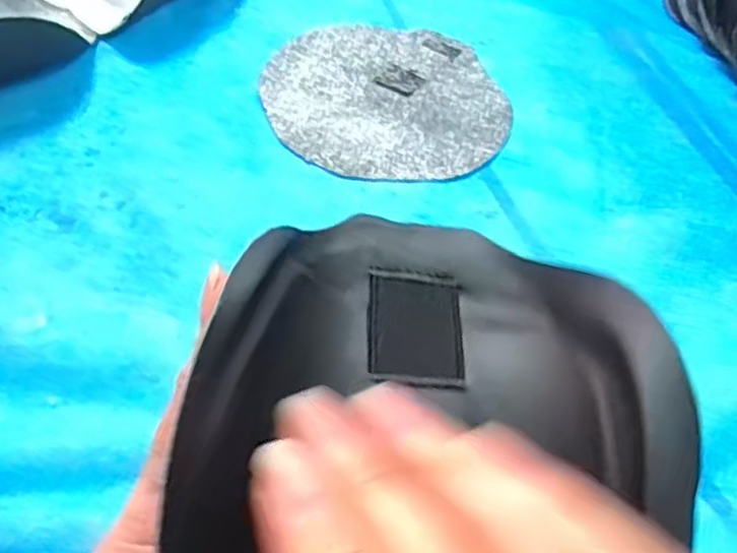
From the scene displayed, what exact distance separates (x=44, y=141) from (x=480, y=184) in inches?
9.32

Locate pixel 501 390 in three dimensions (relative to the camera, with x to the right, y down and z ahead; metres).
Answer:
(0.035, 0.030, 0.186)

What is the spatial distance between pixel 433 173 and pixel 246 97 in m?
0.12

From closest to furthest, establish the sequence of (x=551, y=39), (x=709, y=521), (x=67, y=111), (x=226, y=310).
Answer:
(x=226, y=310)
(x=709, y=521)
(x=67, y=111)
(x=551, y=39)

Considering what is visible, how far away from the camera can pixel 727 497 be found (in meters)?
0.29

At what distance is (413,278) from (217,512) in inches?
3.62

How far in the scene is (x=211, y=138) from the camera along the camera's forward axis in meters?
0.39

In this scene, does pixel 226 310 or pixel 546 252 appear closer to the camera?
pixel 226 310

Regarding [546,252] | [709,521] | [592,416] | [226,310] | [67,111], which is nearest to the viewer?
[226,310]

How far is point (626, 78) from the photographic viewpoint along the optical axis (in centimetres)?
46.5

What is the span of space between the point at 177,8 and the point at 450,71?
19.0 centimetres

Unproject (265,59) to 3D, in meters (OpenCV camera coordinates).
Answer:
(-0.064, -0.135, 0.442)

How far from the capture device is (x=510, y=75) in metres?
0.45

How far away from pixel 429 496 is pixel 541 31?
426 millimetres

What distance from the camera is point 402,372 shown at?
0.616 ft

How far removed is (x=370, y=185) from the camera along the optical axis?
0.38 m

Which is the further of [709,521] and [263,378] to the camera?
[709,521]

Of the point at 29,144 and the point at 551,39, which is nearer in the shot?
the point at 29,144

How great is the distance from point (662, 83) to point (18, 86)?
1.298 ft

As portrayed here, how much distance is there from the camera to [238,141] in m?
0.39

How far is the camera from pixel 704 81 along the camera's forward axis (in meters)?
0.47

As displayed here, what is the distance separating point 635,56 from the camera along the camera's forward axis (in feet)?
1.57

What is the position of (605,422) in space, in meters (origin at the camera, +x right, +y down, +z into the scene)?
(0.055, 0.034, 0.165)
